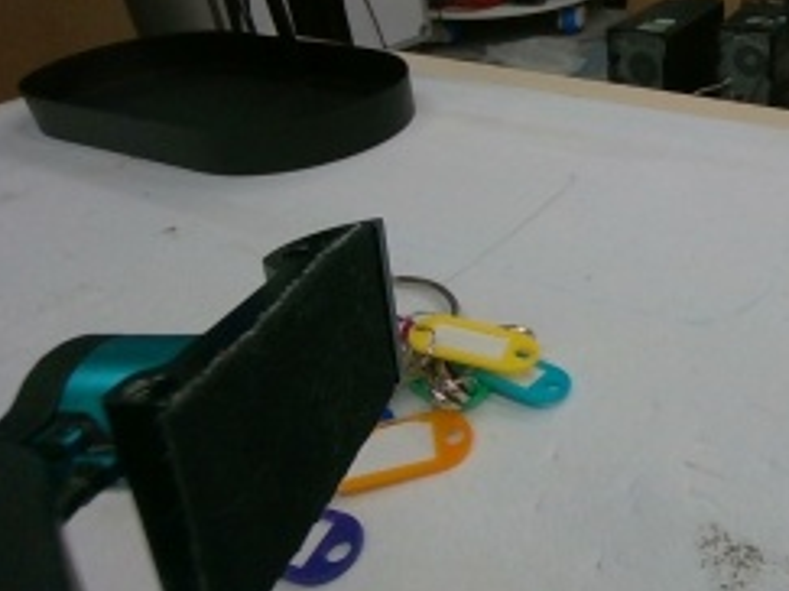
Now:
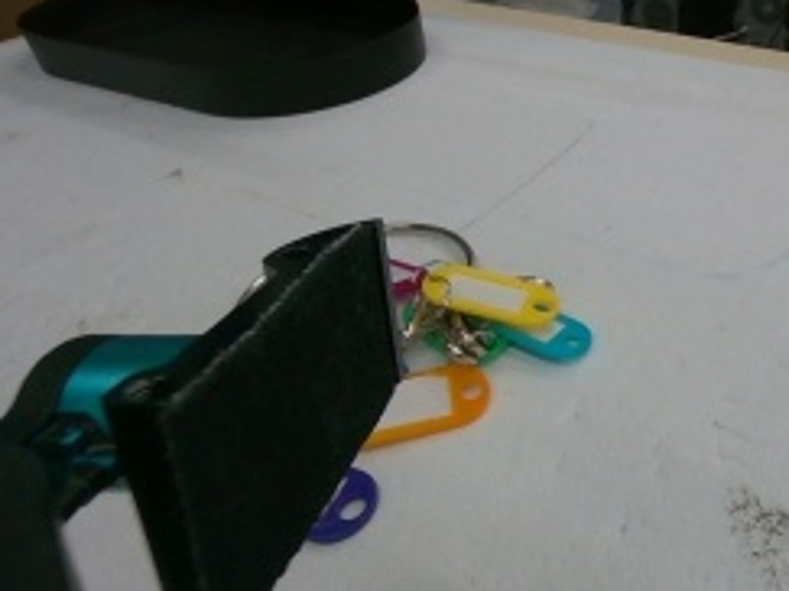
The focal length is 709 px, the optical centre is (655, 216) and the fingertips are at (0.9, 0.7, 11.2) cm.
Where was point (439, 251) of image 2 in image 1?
[425, 302]
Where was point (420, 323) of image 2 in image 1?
[406, 371]
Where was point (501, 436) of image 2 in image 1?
[483, 479]
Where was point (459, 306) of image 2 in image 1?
[443, 355]
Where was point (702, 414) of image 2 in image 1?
[675, 454]
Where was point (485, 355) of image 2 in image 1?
[468, 401]
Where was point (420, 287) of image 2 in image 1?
[407, 337]
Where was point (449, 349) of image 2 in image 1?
[433, 395]
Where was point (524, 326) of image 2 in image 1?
[505, 372]
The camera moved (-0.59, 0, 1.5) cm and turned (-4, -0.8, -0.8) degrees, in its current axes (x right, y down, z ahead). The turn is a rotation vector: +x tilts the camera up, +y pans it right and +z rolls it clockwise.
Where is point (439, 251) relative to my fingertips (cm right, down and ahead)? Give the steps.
In image 1: (425, 302)
Lens distortion: small
Corrected for the turn = (425, 302) rotated by (4, 0.8, 0.8) degrees = (436, 249)
Parallax in x = 436 - 439 = -3 px, too small to triangulate
Estimated depth ≈ 29.1 cm
Right of the camera = (x - centre x) · depth / focal length = (439 - 655) · 29.1 / 709 = -8.9 cm
Down from the camera = (y - centre y) · depth / focal length = (251 - 216) · 29.1 / 709 = 1.4 cm
From the fingertips = (right, down, depth) - fingertips = (-8.9, 1.4, 29.1) - (0.9, 0.7, 11.2) = (-9.8, 0.7, 17.9) cm
Between the fingers? no
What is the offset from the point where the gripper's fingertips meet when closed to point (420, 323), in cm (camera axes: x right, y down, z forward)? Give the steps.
In image 1: (406, 371)
Lens distortion: small
Corrected for the turn = (406, 371) rotated by (4, 0.8, 0.8) degrees = (418, 316)
Parallax in y = 316 - 323 = -7 px, too small to triangulate
Estimated depth ≈ 23.9 cm
Right of the camera = (x - centre x) · depth / focal length = (420 - 655) · 23.9 / 709 = -7.9 cm
Down from the camera = (y - centre y) · depth / focal length = (323 - 216) · 23.9 / 709 = 3.6 cm
From the fingertips = (right, down, depth) - fingertips = (-7.9, 3.6, 23.9) - (0.9, 0.7, 11.2) = (-8.8, 2.9, 12.7) cm
Between the fingers? no
